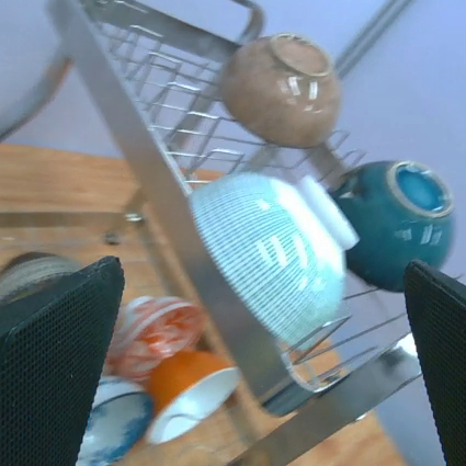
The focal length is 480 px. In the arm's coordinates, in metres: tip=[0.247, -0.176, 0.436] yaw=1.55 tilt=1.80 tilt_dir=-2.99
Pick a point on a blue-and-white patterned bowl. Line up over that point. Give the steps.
Blue-and-white patterned bowl: pixel (123, 406)
Going straight down, the gripper lands: below the image
Error right in the image ~ 0.075 m
Error up in the image ~ 0.166 m
Image right, in the arm's axes = (cos(yaw), sin(yaw)) = (cos(1.55), sin(1.55)) = (0.021, 1.000)
Image up, in the arm's axes = (-sin(yaw), cos(yaw)) = (-1.000, 0.021)
Move = error right * image right + error up * image up = 0.075 * (0.021, 1.000) + 0.166 * (-1.000, 0.021) = (-0.164, 0.078) m
New position = tip + move = (0.247, -0.176) + (-0.164, 0.078) = (0.083, -0.098) m
Length of the move = sqrt((-0.164)**2 + 0.078**2) = 0.182 m
Lined up before the move (within 0.02 m)? 0.182 >= 0.02, so no
